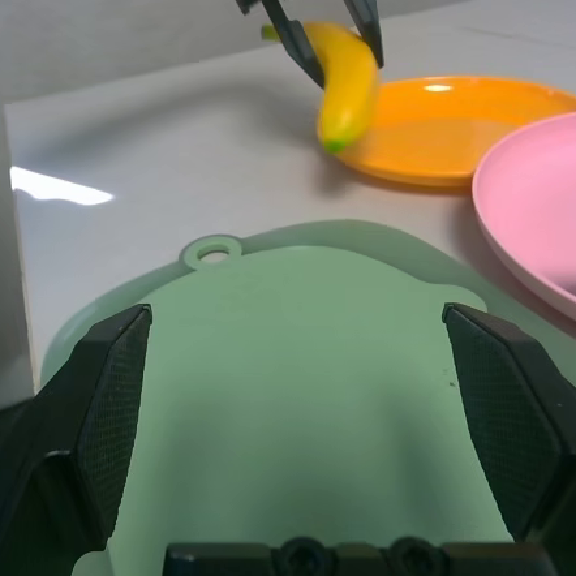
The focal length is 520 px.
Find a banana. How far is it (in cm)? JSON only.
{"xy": [347, 60], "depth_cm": 34.6}
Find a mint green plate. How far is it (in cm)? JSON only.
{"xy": [301, 409], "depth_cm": 22.0}
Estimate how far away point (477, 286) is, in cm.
26.6
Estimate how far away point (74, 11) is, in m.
0.770
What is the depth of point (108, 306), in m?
0.286
